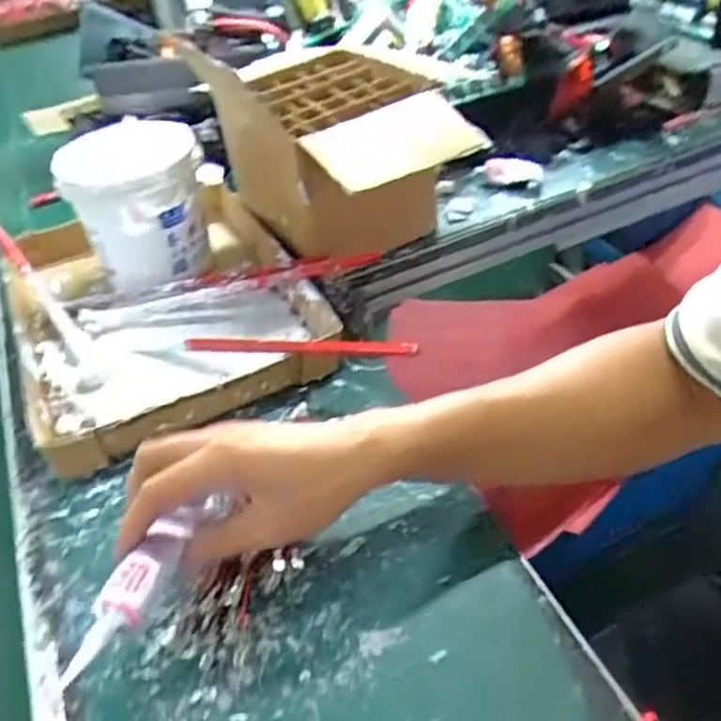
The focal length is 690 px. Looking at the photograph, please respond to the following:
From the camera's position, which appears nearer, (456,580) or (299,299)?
(456,580)

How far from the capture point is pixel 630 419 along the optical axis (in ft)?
1.377

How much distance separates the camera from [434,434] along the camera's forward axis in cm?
38.8

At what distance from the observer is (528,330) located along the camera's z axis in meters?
1.111

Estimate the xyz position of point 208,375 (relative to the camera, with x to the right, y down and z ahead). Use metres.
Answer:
(-0.125, 0.013, 0.568)

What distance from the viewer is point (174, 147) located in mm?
764

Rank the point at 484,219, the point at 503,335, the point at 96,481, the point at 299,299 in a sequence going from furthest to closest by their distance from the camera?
1. the point at 503,335
2. the point at 484,219
3. the point at 299,299
4. the point at 96,481

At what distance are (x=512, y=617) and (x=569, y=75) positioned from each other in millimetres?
600

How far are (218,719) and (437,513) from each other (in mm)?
174

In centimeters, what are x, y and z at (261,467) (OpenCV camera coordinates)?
(-5.1, 5.6, 35.9)

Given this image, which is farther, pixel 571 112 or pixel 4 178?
pixel 4 178

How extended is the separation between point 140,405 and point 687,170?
0.615 m

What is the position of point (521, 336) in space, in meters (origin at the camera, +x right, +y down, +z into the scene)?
(0.258, -0.038, 1.107)

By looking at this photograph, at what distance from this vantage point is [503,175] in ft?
2.309

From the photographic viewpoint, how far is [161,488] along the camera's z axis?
351 mm

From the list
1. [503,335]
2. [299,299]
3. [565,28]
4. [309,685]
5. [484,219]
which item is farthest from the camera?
[503,335]

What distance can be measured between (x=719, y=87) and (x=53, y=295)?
0.731 metres

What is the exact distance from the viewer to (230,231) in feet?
2.441

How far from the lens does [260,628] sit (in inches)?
15.69

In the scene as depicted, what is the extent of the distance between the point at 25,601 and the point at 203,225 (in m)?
0.351

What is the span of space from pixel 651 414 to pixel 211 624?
0.290 m

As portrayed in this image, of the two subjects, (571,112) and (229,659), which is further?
(571,112)

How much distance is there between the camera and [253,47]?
31.73 inches
